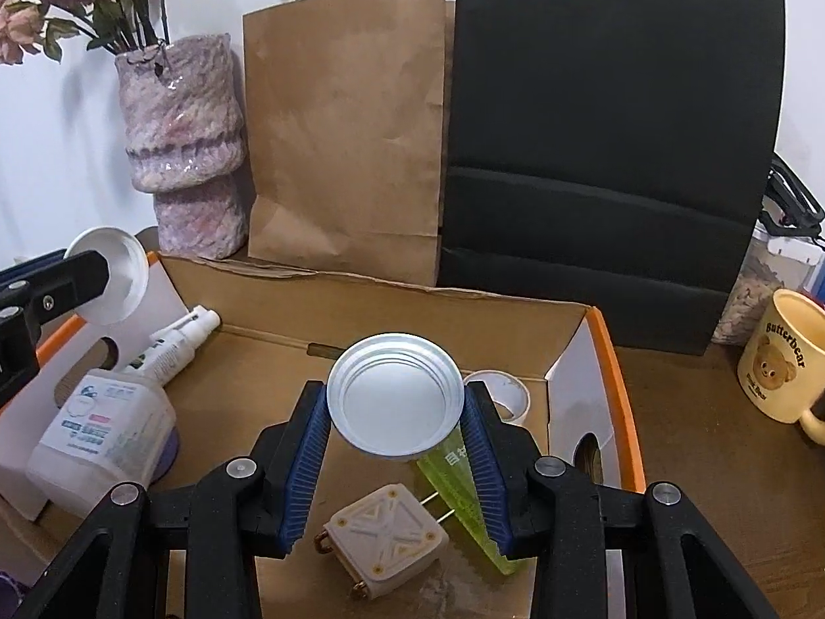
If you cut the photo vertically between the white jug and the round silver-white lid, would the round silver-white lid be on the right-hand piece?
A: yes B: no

A: yes

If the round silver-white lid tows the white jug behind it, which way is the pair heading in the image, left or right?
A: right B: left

A: right

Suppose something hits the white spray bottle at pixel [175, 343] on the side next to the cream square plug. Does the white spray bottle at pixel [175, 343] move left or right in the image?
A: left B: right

A: left

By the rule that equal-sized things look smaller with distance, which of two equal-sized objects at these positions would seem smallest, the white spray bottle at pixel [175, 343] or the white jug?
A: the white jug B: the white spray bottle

B: the white spray bottle

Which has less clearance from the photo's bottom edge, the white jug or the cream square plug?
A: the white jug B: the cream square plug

B: the cream square plug

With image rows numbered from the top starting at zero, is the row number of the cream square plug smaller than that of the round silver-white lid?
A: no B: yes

A: no

